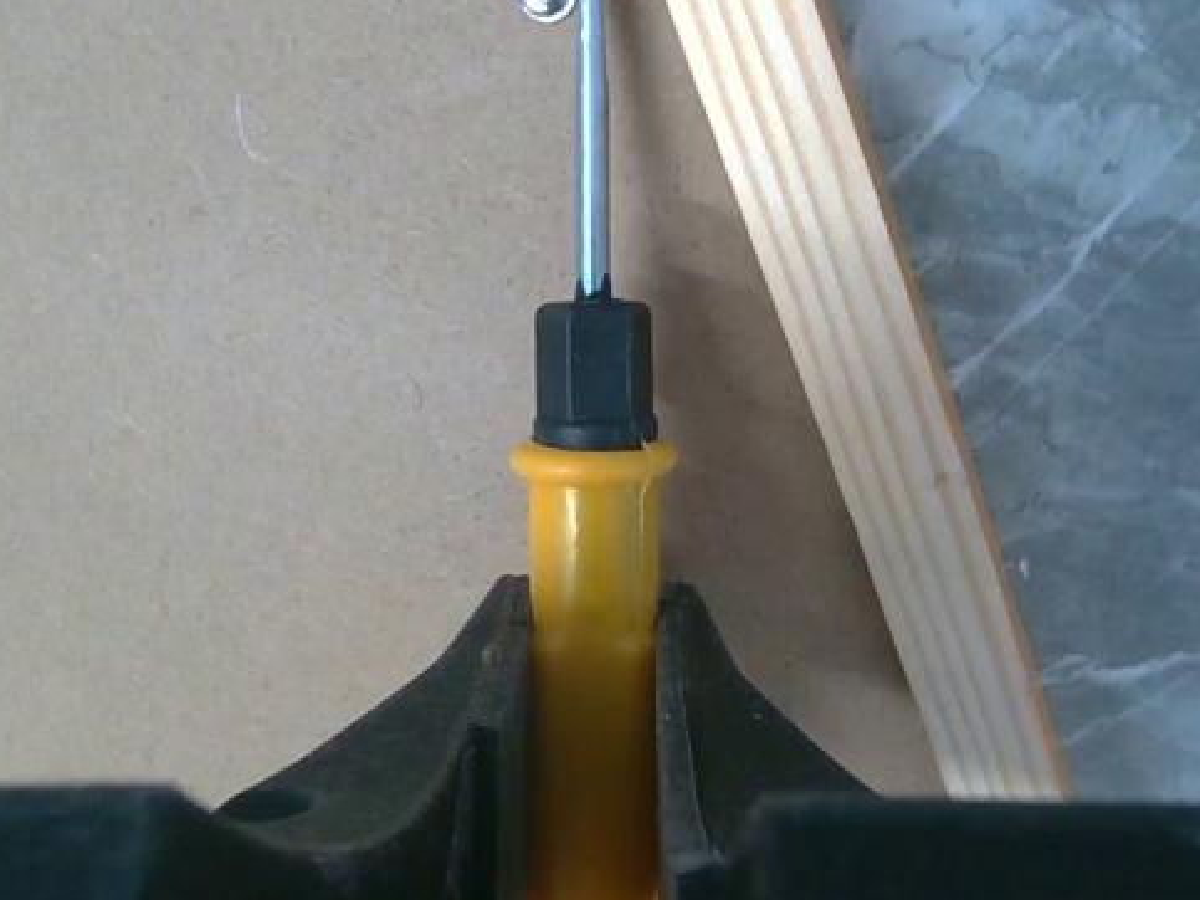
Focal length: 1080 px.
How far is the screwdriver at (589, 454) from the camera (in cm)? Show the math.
Real span ~ 1.8 cm
Endpoints: (513, 454), (674, 454)
Apparent span = 674 - 513 = 161 px
Distance = focal length * real span / apparent span = 1080 * 1.8 / 161 = 12.1 cm
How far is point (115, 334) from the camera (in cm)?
15.9
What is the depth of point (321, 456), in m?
0.16
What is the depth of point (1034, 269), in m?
0.13
